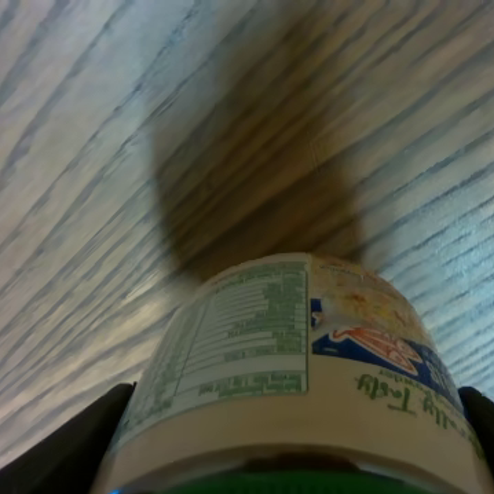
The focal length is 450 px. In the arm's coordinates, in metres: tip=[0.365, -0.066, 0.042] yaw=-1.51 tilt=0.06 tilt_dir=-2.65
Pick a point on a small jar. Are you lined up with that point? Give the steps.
Small jar: pixel (280, 343)
Where the gripper would land: (298, 287)
Gap right in the picture ≈ -0.003 m
Gap up in the picture ≈ 0.027 m, ignoring height (the point only appears below the landing spot because of the viewpoint)
Picture right, in the arm's axes = (cos(yaw), sin(yaw)) = (cos(-1.51), sin(-1.51)) = (0.061, -0.998)
Picture up, in the arm's axes = (-sin(yaw), cos(yaw)) = (0.998, 0.061)
Move = gap right × picture right + gap up × picture up = -0.003 × (0.061, -0.998) + 0.027 × (0.998, 0.061) = (0.027, 0.005) m
Target = tip + move = (0.365, -0.066) + (0.027, 0.005) = (0.392, -0.061) m
Length of the move = √(0.027² + 0.005²) = 0.027 m
Lined up (within 0.02 m)? 0.027 ≥ 0.02, so no
